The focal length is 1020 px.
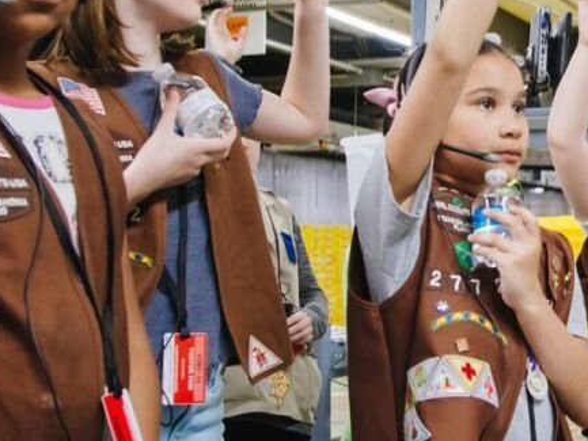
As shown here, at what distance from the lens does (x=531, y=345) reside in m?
1.82

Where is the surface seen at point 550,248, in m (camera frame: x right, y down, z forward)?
(0.51, 0.06, 2.01)

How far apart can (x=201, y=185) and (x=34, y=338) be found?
60 cm

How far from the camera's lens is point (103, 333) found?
1.45 m

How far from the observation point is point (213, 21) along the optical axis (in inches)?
118

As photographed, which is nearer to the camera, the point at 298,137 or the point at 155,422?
the point at 155,422

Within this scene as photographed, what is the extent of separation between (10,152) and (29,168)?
3 centimetres

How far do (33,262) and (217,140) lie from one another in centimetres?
50

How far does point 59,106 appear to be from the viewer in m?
1.56

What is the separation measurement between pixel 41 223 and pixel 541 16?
8.07 ft

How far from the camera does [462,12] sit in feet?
5.25

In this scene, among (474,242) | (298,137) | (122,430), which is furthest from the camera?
(298,137)

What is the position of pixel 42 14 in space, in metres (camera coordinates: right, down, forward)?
(-0.32, -0.28, 1.44)

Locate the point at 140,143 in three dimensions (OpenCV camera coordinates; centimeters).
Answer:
(-25, -13, 184)

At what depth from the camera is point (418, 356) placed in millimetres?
1773

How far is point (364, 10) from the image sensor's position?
14470 millimetres

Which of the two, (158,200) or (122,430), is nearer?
(122,430)

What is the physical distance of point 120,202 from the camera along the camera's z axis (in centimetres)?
155

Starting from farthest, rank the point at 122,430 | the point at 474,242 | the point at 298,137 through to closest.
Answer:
the point at 298,137 → the point at 474,242 → the point at 122,430

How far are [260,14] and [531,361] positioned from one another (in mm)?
10346

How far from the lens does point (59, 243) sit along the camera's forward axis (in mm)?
1416

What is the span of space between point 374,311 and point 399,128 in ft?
1.11
